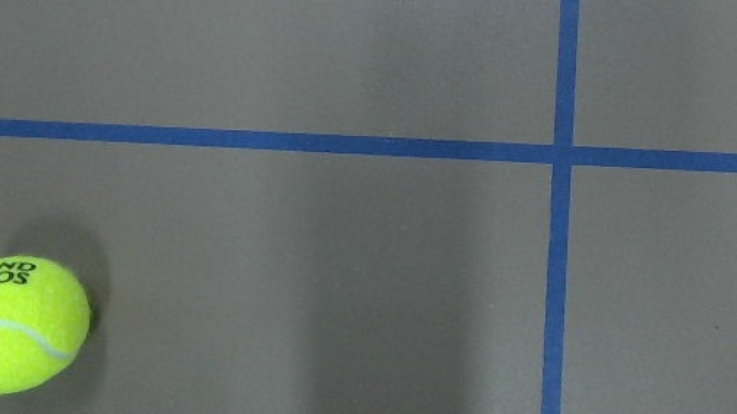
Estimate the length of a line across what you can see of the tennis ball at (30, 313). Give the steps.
Physical size ≈ 6.5 cm
Opposite edges: (30, 256), (30, 388)
Size in pixels = 388 − 256 = 132 px
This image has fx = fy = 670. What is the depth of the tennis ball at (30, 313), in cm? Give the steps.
Distance from the camera = focal length × physical size / size in pixels = 670 × 6.5 / 132 = 33.0 cm
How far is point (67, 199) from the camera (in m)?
0.389
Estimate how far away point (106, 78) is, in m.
0.392
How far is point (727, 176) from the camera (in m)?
0.351
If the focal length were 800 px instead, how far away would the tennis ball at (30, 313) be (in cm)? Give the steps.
Distance from the camera = focal length × physical size / size in pixels = 800 × 6.5 / 132 = 39.4 cm
